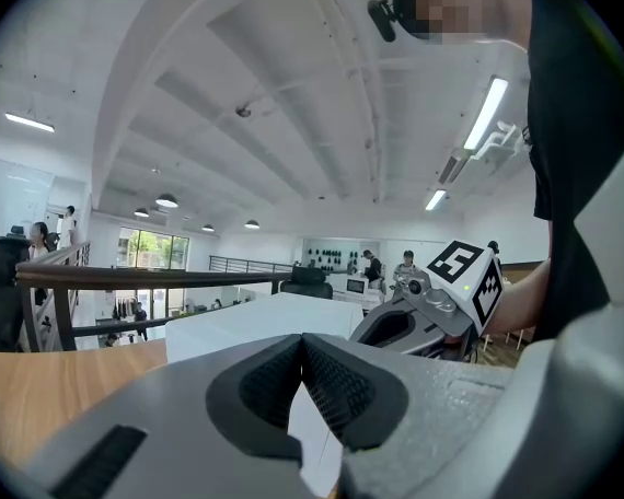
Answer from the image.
1. nearer the camera? pixel (x=241, y=149) or pixel (x=347, y=235)
pixel (x=241, y=149)
2. what is distance of pixel (x=149, y=248) to the camera
4.95 m
3. Which is the more distant of pixel (x=249, y=187) and pixel (x=286, y=230)?
pixel (x=286, y=230)
4. Please report the distance between the lens and pixel (x=157, y=296).
5.55 m
5. Report the depth value at pixel (x=195, y=344).
0.20 m
